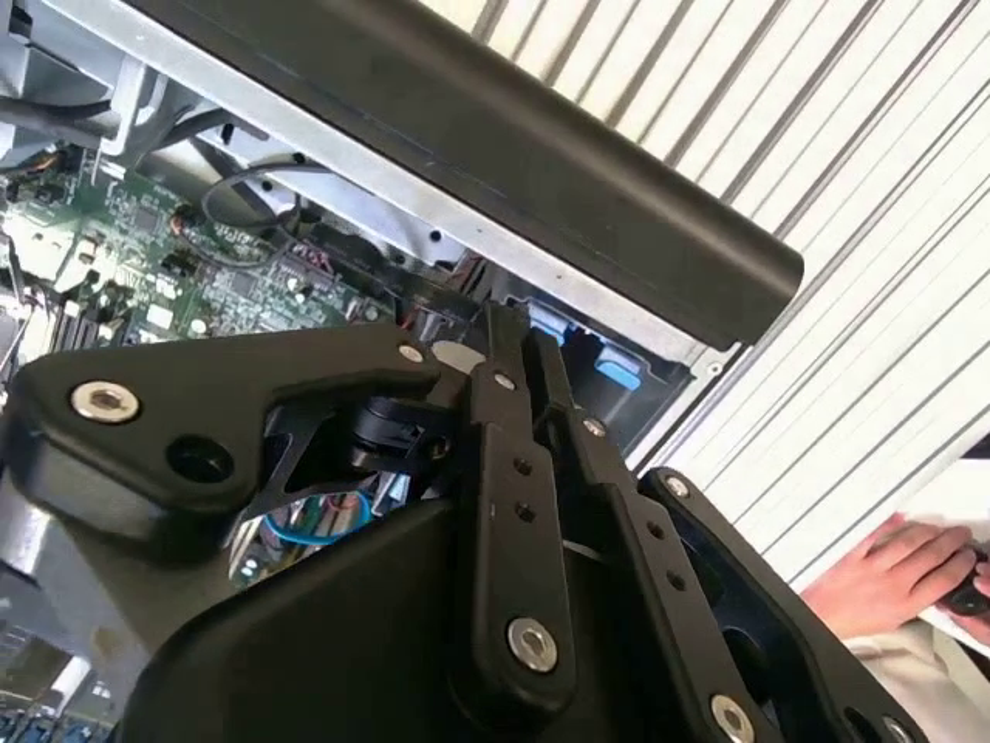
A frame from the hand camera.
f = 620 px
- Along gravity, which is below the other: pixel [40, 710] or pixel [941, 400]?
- Pixel [941, 400].
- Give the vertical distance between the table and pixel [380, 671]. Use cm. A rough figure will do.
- Approx. 30 centimetres.
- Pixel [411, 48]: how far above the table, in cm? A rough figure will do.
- Approx. 15 centimetres.
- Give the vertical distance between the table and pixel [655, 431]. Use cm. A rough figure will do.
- Approx. 15 centimetres.
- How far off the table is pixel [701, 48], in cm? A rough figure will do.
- Approx. 0 centimetres.
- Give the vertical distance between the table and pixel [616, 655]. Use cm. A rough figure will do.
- Approx. 29 centimetres.
